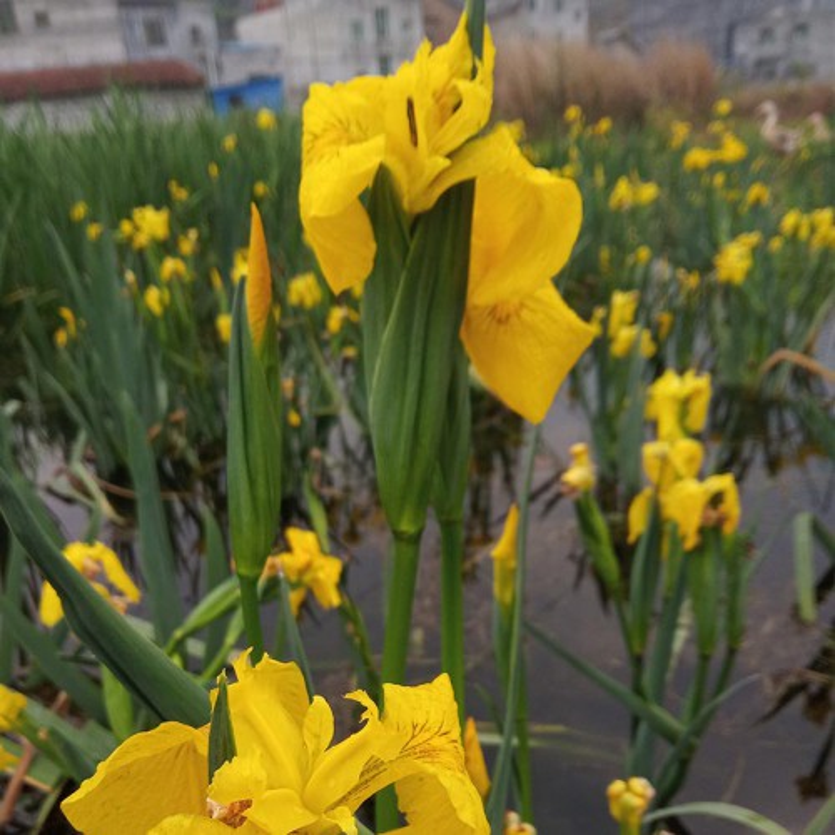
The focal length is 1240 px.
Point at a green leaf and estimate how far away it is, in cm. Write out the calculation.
Location: (420, 359)
Edge pixels: (393, 530), (446, 192)
Apparent size = √((446 - 393)² + (530 - 192)²) = 342 px
Real size ≈ 8.1 cm
Distance = focal length · real size / apparent size = 1240 · 8.1 / 342 = 29.4 cm
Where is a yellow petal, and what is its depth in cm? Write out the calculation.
Location: (518, 226)
Edge pixels: (508, 299), (510, 132)
Apparent size = √((510 - 508)² + (299 - 132)²) = 167 px
Real size ≈ 4.0 cm
Distance = focal length · real size / apparent size = 1240 · 4.0 / 167 = 29.7 cm
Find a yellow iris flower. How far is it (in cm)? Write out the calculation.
Location: (389, 141)
Edge pixels: (309, 241), (466, 34)
Apparent size = √((466 - 309)² + (241 - 34)²) = 260 px
Real size ≈ 5.9 cm
Distance = focal length · real size / apparent size = 1240 · 5.9 / 260 = 28.1 cm
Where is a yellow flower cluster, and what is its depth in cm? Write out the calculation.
Location: (426, 169)
Edge pixels: (356, 79), (566, 373)
Apparent size = √((566 - 356)² + (373 - 79)²) = 361 px
Real size ≈ 8.4 cm
Distance = focal length · real size / apparent size = 1240 · 8.4 / 361 = 28.9 cm
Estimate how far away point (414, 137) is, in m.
0.285
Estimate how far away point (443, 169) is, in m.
0.279
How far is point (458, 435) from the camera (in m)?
0.313
